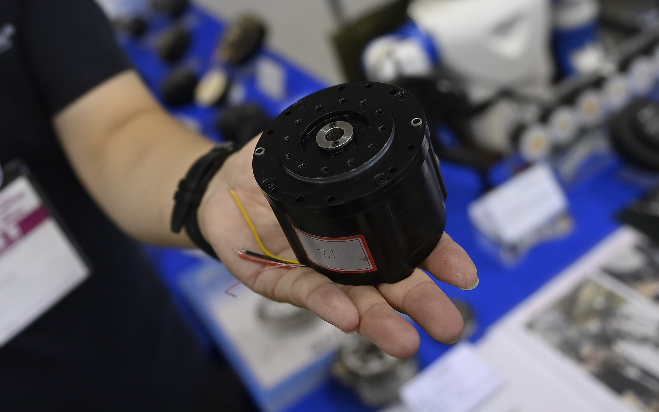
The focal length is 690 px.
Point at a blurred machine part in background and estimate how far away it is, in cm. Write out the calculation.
Position in the image: (371, 371)
Endpoints: (338, 355), (402, 385)
Apparent span = √((402 − 338)² + (385 − 355)²) = 71 px
Physical span ≈ 5.5 cm
Distance from the camera = focal length × physical span ÷ apparent span = 690 × 5.5 ÷ 71 = 53.5 cm
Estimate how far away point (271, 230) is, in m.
0.402
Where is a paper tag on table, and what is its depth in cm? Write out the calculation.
Position in the image: (520, 205)
Endpoints: (478, 227), (559, 185)
Apparent span = √((559 − 478)² + (227 − 185)²) = 91 px
Physical span ≈ 7.8 cm
Distance from the camera = focal length × physical span ÷ apparent span = 690 × 7.8 ÷ 91 = 59.1 cm
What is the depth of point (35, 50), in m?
0.488
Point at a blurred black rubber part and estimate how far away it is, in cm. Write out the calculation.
Position in the image: (242, 123)
Endpoints: (220, 131), (266, 114)
Apparent span = √((266 − 220)² + (131 − 114)²) = 49 px
Physical span ≈ 5.6 cm
Distance from the camera = focal length × physical span ÷ apparent span = 690 × 5.6 ÷ 49 = 78.9 cm
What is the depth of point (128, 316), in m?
0.540
